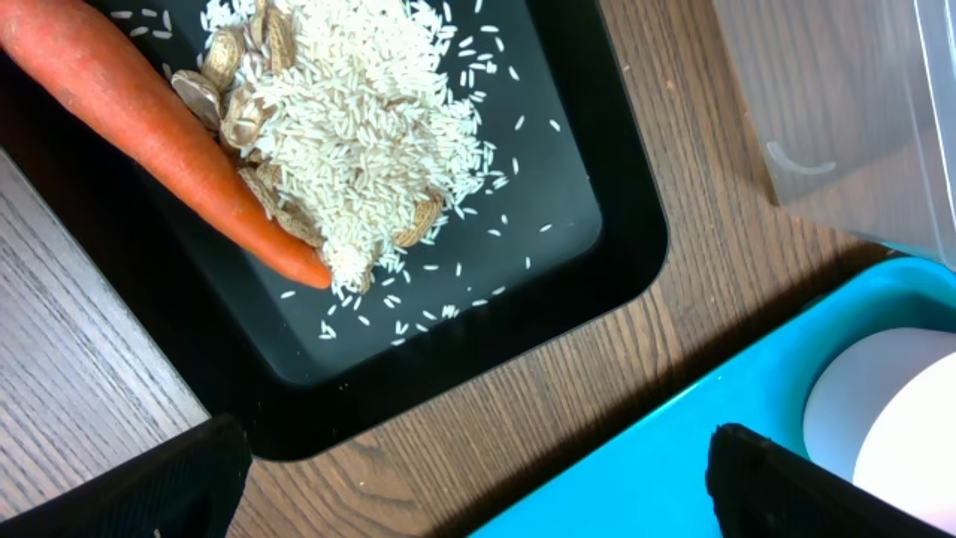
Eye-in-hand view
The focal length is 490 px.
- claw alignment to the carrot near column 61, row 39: left 5.0 in; up 2.8 in
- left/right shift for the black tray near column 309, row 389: left 3.0 in
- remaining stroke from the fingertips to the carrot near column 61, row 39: 3.5 in
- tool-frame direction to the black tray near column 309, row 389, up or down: down
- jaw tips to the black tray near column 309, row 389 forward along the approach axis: 4.1 in
